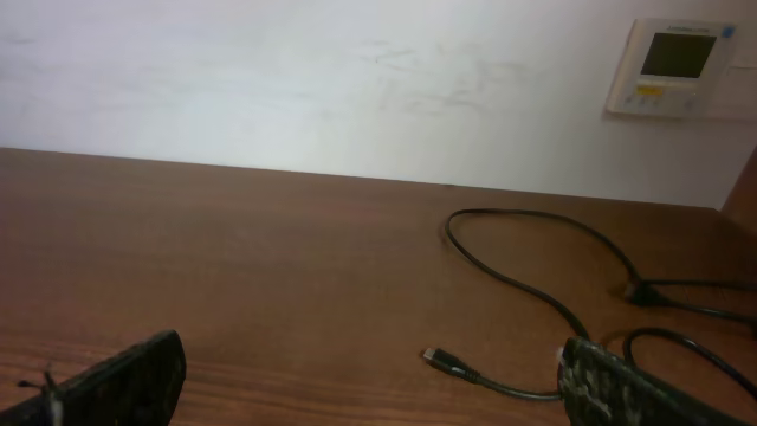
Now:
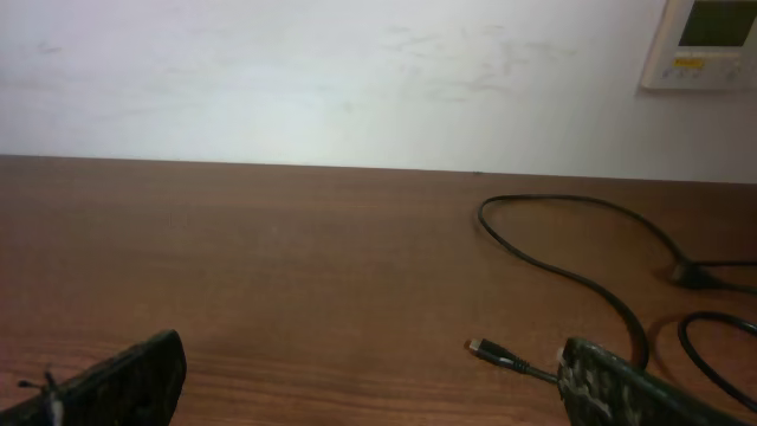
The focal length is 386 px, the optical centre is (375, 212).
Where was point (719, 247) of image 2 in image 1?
[670, 267]
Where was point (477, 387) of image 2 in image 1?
[428, 395]
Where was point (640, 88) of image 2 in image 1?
[605, 111]
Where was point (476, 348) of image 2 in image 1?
[430, 357]
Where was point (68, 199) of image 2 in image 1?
[35, 194]
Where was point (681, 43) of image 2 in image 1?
[643, 71]
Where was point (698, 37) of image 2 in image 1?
[658, 66]
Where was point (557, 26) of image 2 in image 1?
[529, 48]
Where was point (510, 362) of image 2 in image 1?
[461, 372]
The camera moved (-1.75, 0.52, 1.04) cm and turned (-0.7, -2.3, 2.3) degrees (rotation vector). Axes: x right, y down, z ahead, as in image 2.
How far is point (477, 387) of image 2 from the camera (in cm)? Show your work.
Same point in image 1: (428, 395)
Lens distortion: small
With the camera's turn undone = (428, 395) rotated by (0.7, 2.3, -2.3) degrees = (451, 388)
Disparity in x = 451 − 477 = -26 px
Pixels from centre = 451 − 375 = 76 px
Depth = (focal length × move right − pixels from centre × move ahead) / disparity = (386 × (-1.75) − 76 × 1.04) / (-26) = (-675.5 − 79.04) / (-26) = -754.54 / (-26) = 29.0 cm
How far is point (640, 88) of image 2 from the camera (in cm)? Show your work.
Same point in image 1: (605, 111)
Lens distortion: small
With the camera's turn undone = (605, 111) rotated by (0.7, 2.3, -2.3) degrees = (623, 94)
Disparity in x = 623 − 640 = -17 px
Pixels from centre = 623 − 375 = 248 px
Depth = (focal length × move right − pixels from centre × move ahead) / disparity = (386 × (-1.75) − 248 × 1.04) / (-17) = (-675.5 − 257.92) / (-17) = -933.42 / (-17) = 54.9 cm
